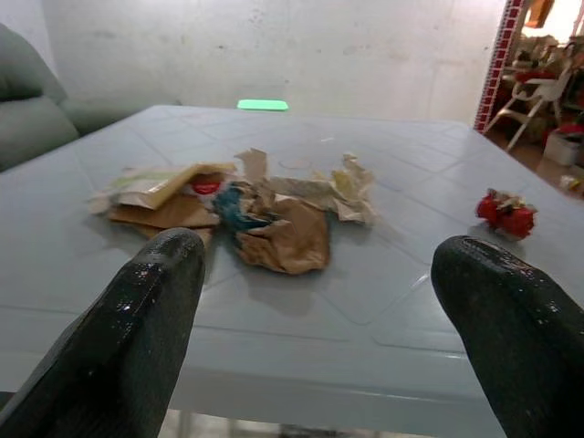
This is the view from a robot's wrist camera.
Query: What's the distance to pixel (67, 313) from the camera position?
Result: 253 mm
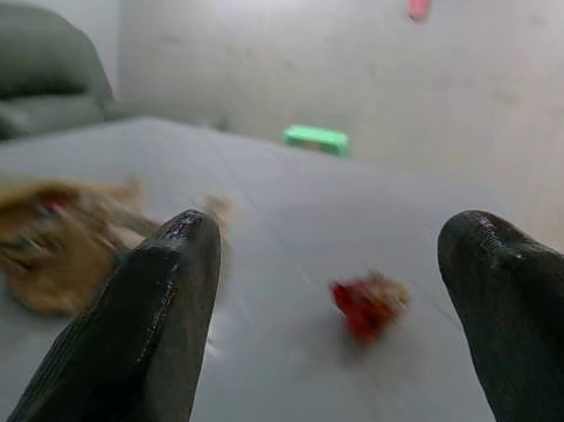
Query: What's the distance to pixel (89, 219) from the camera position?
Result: 433 mm
